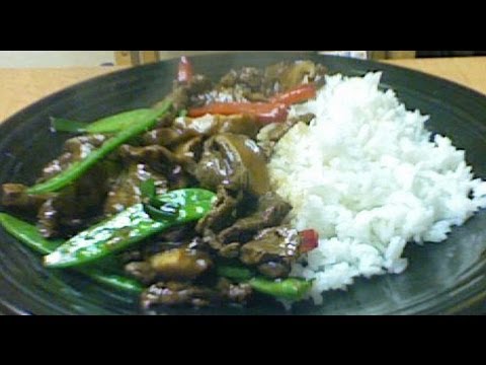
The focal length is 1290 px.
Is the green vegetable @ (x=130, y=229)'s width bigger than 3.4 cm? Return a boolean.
false
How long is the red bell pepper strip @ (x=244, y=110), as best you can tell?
5.0 cm
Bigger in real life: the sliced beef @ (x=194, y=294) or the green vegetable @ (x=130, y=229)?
the green vegetable
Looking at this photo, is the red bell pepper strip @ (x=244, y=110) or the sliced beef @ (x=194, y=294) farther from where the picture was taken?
the red bell pepper strip
